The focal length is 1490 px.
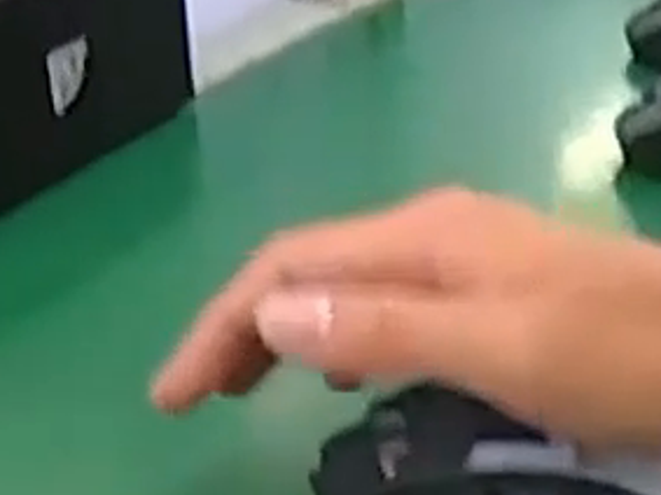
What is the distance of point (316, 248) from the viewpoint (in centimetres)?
37.0

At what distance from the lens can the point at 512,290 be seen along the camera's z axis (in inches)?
13.47

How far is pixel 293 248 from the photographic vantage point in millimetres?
373

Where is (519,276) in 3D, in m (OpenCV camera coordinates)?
(0.043, 0.006, 0.343)

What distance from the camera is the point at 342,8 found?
2.794 feet

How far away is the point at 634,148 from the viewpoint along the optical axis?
606 millimetres

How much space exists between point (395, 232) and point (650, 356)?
6.6 cm

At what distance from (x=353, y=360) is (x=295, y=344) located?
1.4cm

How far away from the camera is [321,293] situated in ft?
1.16

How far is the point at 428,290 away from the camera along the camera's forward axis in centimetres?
34.7

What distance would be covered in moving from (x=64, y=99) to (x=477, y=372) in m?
0.33

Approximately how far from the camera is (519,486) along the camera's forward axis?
0.36 metres

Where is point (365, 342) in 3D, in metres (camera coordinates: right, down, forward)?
(0.008, 0.022, 0.343)

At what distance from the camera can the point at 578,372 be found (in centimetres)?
33.9

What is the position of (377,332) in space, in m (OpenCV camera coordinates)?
(0.010, 0.019, 0.344)

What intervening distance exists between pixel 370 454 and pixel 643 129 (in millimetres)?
259
